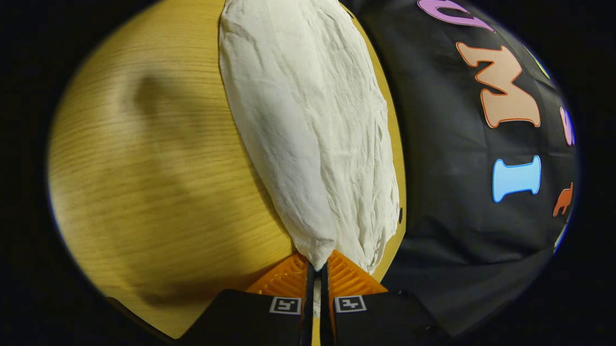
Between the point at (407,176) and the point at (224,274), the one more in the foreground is the point at (224,274).
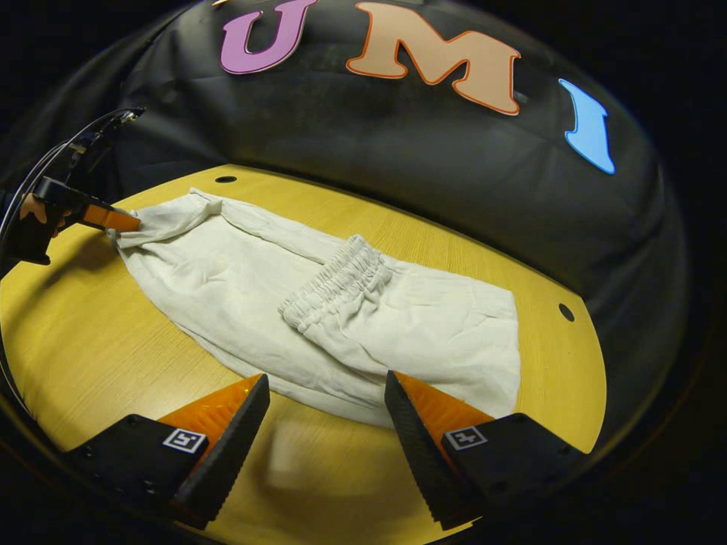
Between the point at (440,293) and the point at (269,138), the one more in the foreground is the point at (440,293).
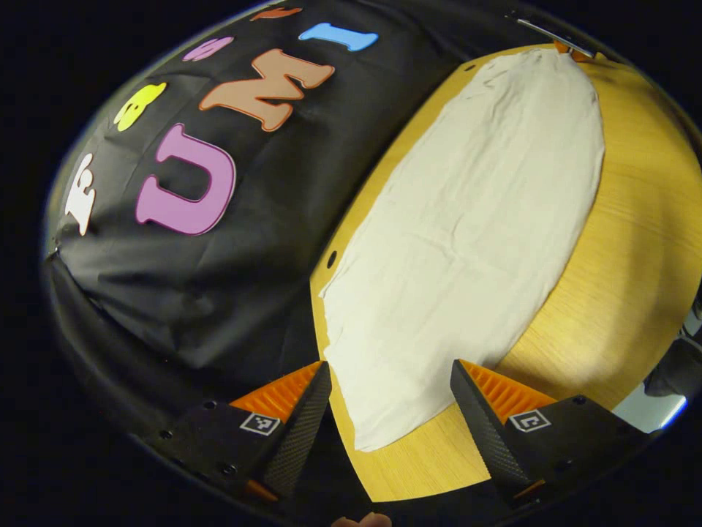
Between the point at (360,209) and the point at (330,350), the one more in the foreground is the point at (330,350).
